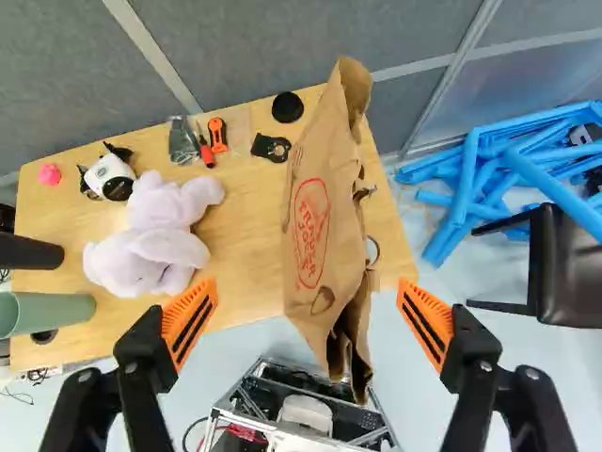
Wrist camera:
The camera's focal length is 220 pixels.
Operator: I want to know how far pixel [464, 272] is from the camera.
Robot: Depth: 1180mm.
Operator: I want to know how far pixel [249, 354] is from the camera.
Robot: Depth: 1160mm.
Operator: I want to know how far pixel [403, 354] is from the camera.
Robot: Depth: 1114mm.
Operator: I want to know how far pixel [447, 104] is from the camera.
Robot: Depth: 933mm.
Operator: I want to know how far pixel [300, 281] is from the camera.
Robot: Depth: 398mm.
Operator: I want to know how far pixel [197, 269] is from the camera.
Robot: Depth: 554mm.
